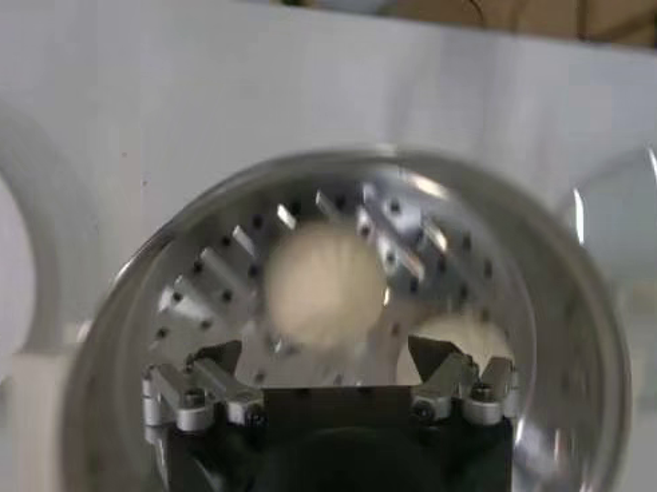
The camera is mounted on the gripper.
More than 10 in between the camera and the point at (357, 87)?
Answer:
Yes.
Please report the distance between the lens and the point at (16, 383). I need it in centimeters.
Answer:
21.7
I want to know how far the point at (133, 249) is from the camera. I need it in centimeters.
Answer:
40.1
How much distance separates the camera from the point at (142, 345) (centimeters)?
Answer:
27.3
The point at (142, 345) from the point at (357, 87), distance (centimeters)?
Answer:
28.4
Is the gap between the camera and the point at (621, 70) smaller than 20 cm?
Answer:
No.
